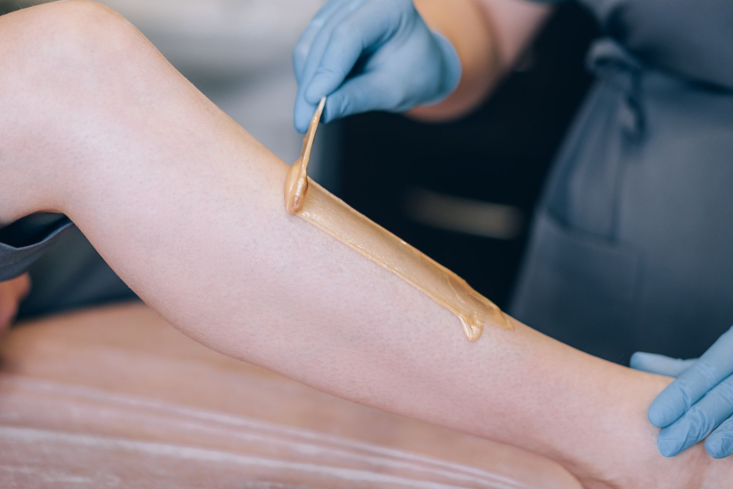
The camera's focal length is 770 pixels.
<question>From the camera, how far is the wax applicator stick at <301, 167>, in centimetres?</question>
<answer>Around 44.8 cm.</answer>
